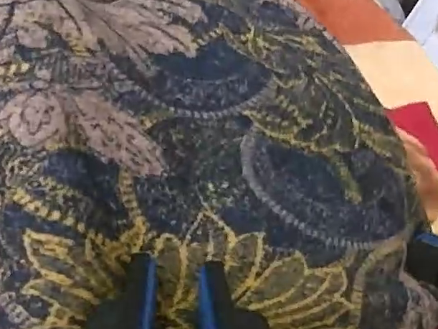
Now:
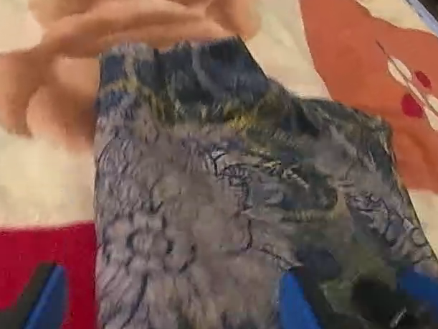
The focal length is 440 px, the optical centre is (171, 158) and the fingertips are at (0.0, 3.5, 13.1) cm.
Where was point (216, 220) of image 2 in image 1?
out of view
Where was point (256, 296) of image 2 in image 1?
[133, 38]
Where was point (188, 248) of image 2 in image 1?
out of view
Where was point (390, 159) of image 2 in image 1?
out of view
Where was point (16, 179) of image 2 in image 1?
out of view
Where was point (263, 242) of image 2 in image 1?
out of view
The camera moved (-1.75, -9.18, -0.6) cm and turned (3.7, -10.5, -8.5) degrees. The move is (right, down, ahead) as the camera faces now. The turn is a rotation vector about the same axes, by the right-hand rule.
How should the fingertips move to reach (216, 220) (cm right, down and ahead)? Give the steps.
Match in image 1: out of view, so can't triangulate
Depth by eye ≈ 19.5 cm
Right of the camera = (x - centre x) * depth / focal length = (216 - 171) * 19.5 / 440 = 2.0 cm
Down from the camera = (y - centre y) * depth / focal length = (220 - 158) * 19.5 / 440 = 2.7 cm
Offset = (right, down, depth) - fingertips = (2.0, 2.7, 19.5) - (0.0, 3.5, 13.1) = (2.0, -0.8, 6.4) cm
Between the fingers? no
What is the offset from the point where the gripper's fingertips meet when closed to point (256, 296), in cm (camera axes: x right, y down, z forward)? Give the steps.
Match in image 1: (133, 38)
Lens distortion: small
Corrected for the turn = (133, 38) rotated by (-3.7, 10.5, 8.5) degrees = (229, 69)
Shift in y = 69 - 296 = -227 px
Pixels from centre = 69 - 158 = -89 px
Depth = (focal length * move down - pixels from centre * move ahead) / shift = (440 * (-9.18) - (-89) * (-0.6)) / (-227) = (-4039.2 - 53.4) / (-227) = -4092.6 / (-227) = 18.0 cm
Right of the camera ≈ 3.7 cm
Down from the camera ≈ 5.9 cm
Offset = (right, down, depth) - fingertips = (3.7, 5.9, 18.0) - (0.0, 3.5, 13.1) = (3.7, 2.4, 4.9) cm
Between the fingers? no
